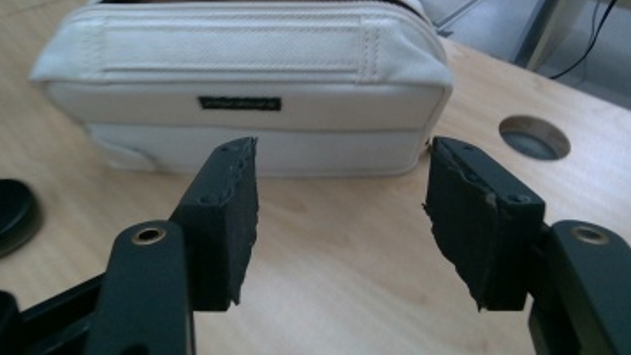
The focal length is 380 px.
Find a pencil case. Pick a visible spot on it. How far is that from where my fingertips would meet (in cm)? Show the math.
Where the fingertips would meet: pixel (342, 166), depth ≈ 11.2 cm
Pencil case: pixel (292, 60), depth ≈ 18.2 cm
Ahead = object depth − fingertip depth = 18.2 − 11.2 = 7.0 cm
Right of the fingertips ≈ -1.8 cm
Down from the fingertips ≈ -4.6 cm
Total distance = √(ahead² + right² + down²) = √(7.0² + (-1.8)² + (-4.6)²) = 8.6 cm
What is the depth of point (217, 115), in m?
0.206
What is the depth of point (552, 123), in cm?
29.2
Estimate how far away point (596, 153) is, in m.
0.271
